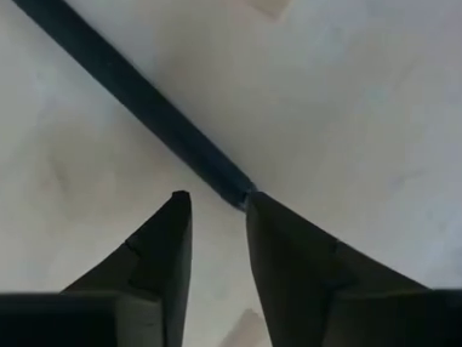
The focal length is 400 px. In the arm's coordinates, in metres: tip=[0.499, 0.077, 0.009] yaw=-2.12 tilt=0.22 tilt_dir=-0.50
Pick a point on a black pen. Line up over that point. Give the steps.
Black pen: pixel (107, 74)
Where the gripper would land: (226, 202)
Offset right in the picture: about -0.035 m
Offset up in the picture: about 0.038 m
Picture right, in the arm's axes = (cos(yaw), sin(yaw)) = (cos(-2.12), sin(-2.12)) = (-0.522, -0.853)
Picture up, in the arm's axes = (-sin(yaw), cos(yaw)) = (0.853, -0.522)
Move = offset right * picture right + offset up * picture up = -0.035 * (-0.522, -0.853) + 0.038 * (0.853, -0.522) = (0.051, 0.010) m
Target = tip + move = (0.499, 0.077) + (0.051, 0.010) = (0.550, 0.087) m
Length of the move = sqrt(0.051^2 + 0.010^2) = 0.052 m
Already lined up (within 0.02 m)? 0.052 >= 0.02, so no
